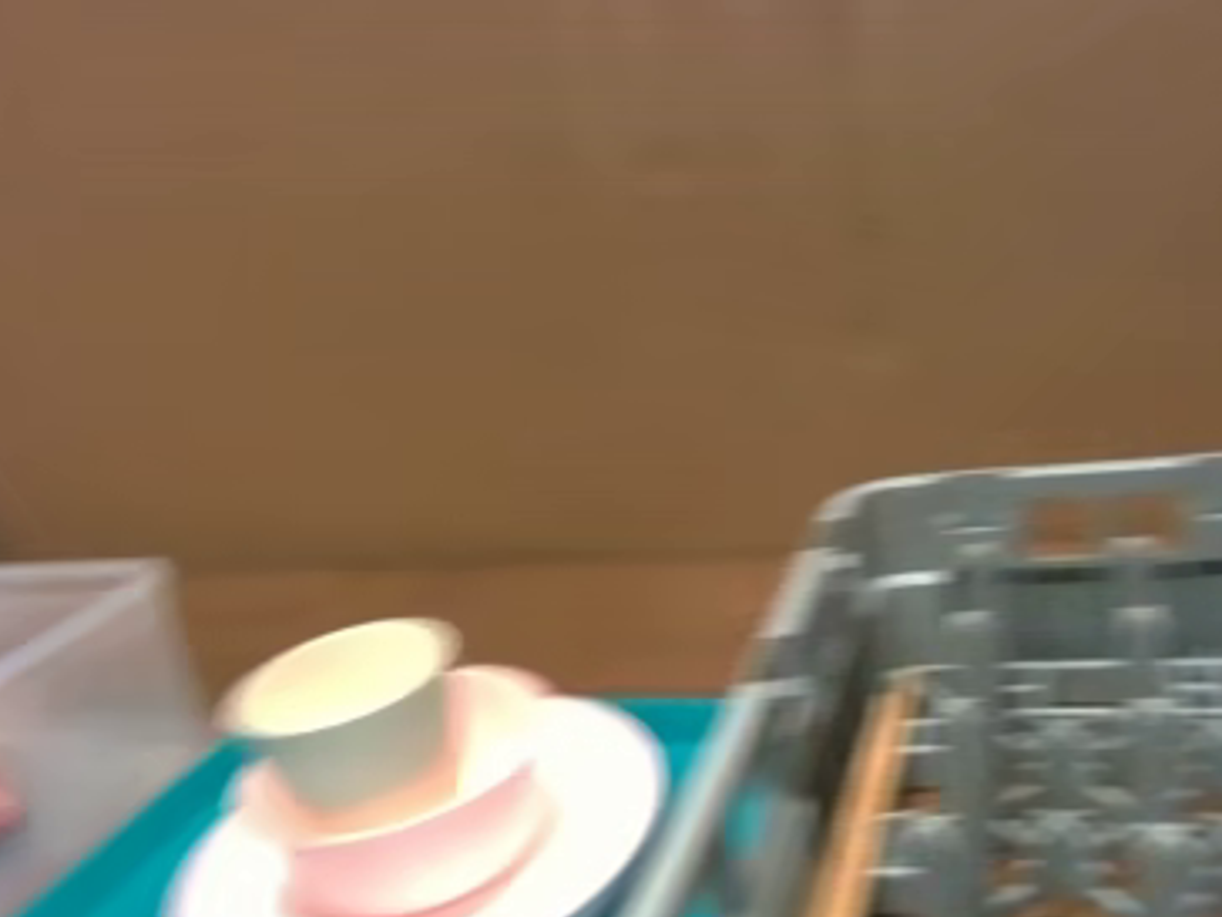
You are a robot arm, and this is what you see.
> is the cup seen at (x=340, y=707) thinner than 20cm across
Yes
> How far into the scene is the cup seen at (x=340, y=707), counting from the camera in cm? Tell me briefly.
37.7cm, roughly.
